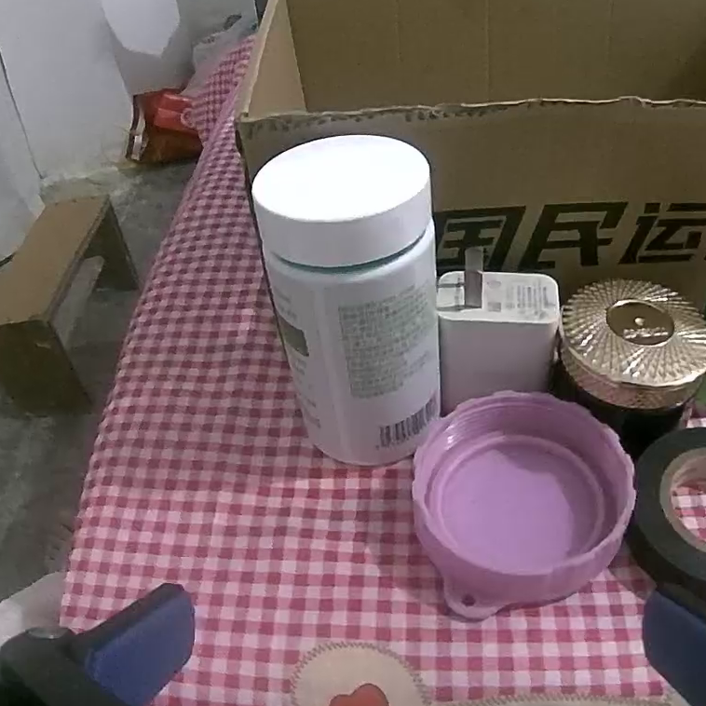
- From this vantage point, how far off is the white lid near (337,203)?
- 0.166 meters.
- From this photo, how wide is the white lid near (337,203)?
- 0.045 meters.
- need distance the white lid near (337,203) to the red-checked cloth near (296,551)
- 0.102 meters.
